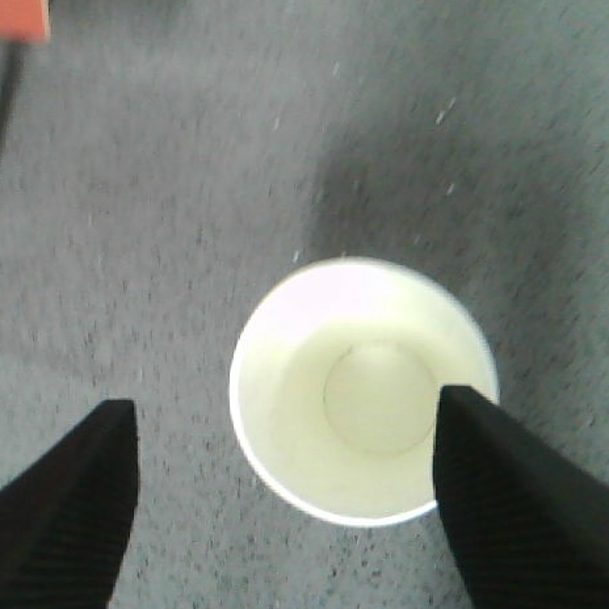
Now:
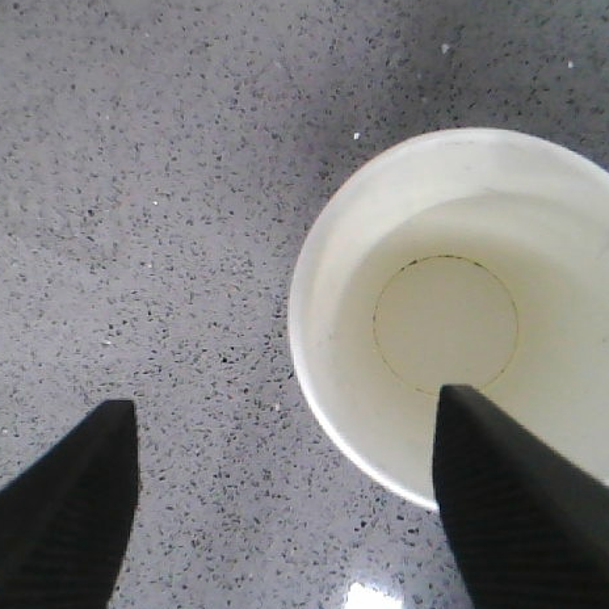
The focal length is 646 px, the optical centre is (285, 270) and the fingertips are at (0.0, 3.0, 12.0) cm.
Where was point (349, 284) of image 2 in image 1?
[287, 372]
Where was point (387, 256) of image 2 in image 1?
[323, 346]
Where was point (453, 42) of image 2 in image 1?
[361, 181]
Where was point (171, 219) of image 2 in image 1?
[155, 336]
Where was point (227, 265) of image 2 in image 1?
[204, 368]
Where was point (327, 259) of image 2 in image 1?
[259, 356]
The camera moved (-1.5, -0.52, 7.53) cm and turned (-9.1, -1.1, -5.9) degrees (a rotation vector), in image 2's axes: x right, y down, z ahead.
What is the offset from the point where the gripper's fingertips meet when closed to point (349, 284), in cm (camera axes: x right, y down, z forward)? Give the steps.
In image 1: (287, 372)
Lens distortion: small
With the camera's turn undone = (287, 372) rotated by (9.1, 1.1, 5.9) degrees = (294, 269)
Parallax in x = 294 - 349 = -55 px
Pixels from centre = 294 - 285 = 9 px
Depth = (focal length × move right - pixels from centre × move ahead) / parallax = (646 × (-1.5) - 9 × 7.53) / (-55) = (-969 - 67.77) / (-55) = -1036.77 / (-55) = 18.9 cm
Right of the camera = (x - centre x) × depth / focal length = (349 - 285) × 18.9 / 646 = 1.9 cm
Down from the camera = (y - centre y) × depth / focal length = (284 - 270) × 18.9 / 646 = 0.4 cm
From the fingertips = (right, down, depth) - fingertips = (1.9, 0.4, 18.9) - (0.0, 3.0, 12.0) = (1.9, -2.6, 6.9) cm
Is that point where the fingertips would close? no
